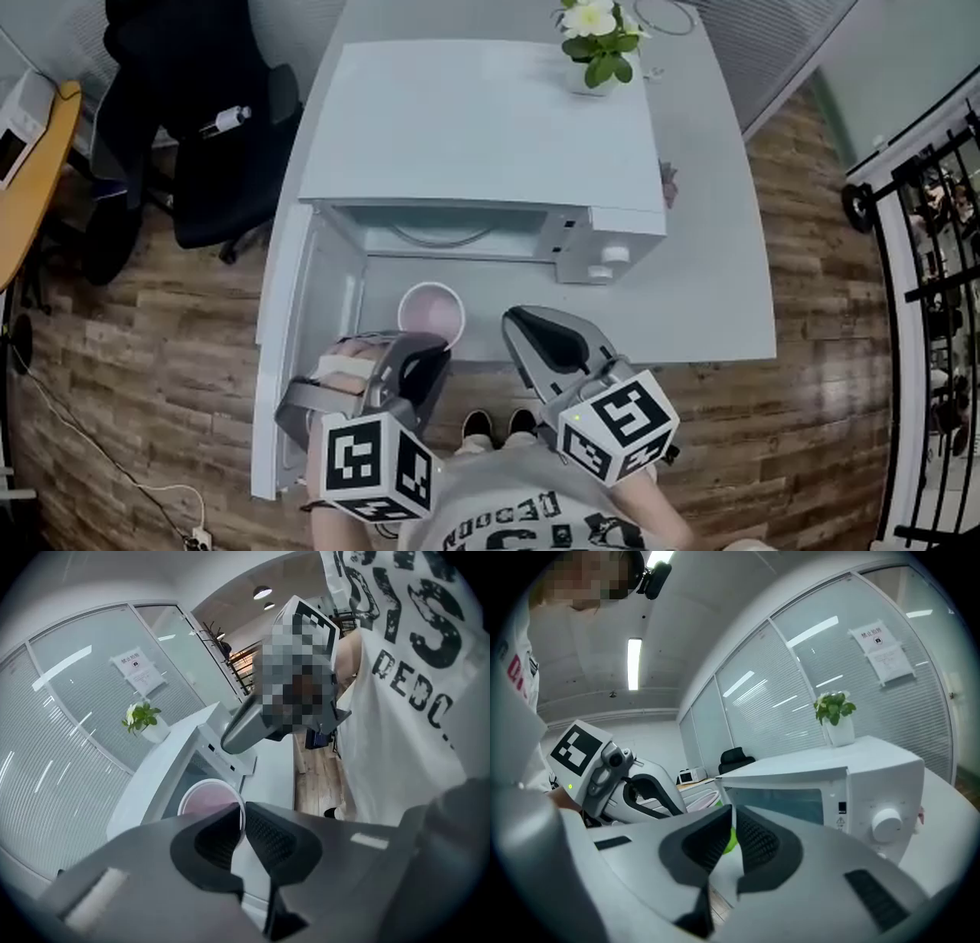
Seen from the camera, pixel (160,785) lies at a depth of 0.183 m.
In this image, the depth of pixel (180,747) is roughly 0.233 m.
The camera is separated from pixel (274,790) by 0.346 m.
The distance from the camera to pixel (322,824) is 0.058 m.
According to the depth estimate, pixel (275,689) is 0.100 m from the camera.
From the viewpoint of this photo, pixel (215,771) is 0.342 m away.
